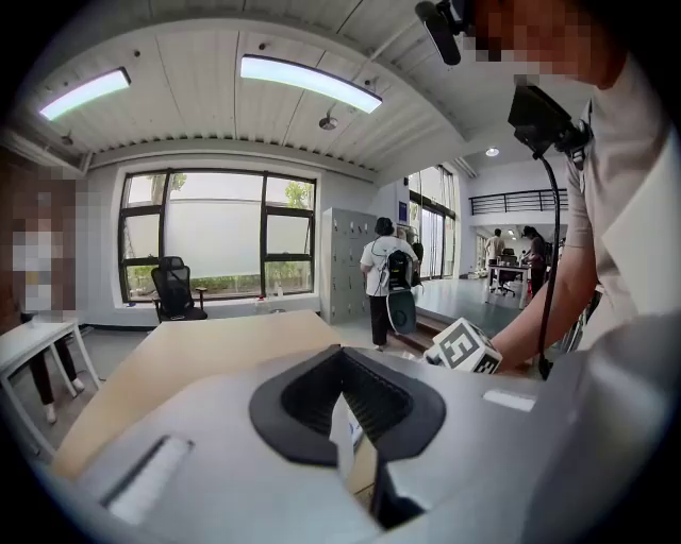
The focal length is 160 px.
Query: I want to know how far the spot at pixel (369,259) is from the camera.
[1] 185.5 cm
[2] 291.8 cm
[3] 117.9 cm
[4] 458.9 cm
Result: [1]
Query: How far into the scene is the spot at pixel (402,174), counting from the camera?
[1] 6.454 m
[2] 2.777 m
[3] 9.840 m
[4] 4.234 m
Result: [2]
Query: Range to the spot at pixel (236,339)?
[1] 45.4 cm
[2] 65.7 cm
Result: [2]
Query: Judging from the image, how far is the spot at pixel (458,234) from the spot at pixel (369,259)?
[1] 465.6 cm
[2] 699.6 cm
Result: [2]
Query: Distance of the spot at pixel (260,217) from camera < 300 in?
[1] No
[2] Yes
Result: [2]
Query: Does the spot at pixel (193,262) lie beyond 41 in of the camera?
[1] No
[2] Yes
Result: [2]
